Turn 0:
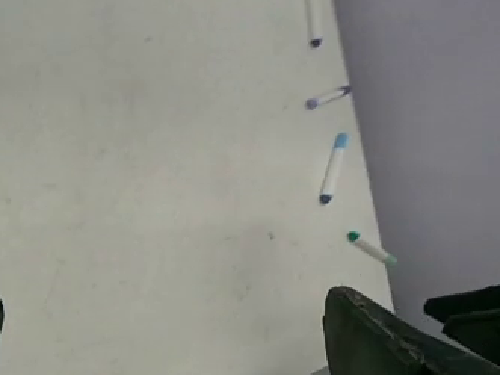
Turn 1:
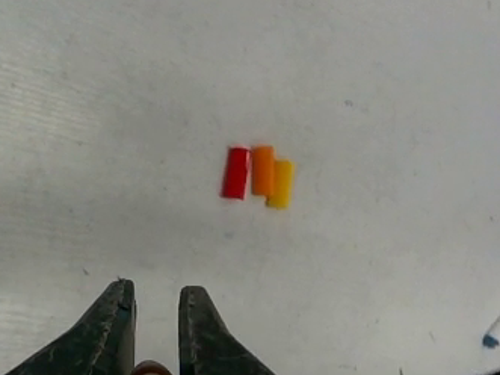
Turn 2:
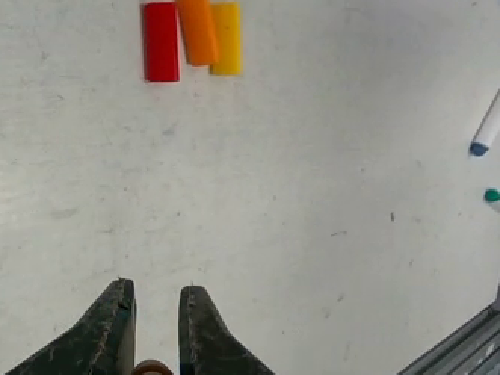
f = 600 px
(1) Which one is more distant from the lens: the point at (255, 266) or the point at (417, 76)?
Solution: point at (417, 76)
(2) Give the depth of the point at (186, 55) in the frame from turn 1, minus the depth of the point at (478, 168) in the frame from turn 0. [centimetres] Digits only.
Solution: -51.1
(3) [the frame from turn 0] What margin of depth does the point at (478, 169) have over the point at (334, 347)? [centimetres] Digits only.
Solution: 70.3
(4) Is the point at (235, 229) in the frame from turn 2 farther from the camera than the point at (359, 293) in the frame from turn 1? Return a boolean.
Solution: false
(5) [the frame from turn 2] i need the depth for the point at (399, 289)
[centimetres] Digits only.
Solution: 47.7
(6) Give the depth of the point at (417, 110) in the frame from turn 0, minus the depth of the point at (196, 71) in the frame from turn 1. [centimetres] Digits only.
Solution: 54.6
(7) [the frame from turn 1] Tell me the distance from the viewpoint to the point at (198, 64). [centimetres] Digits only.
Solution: 33.7
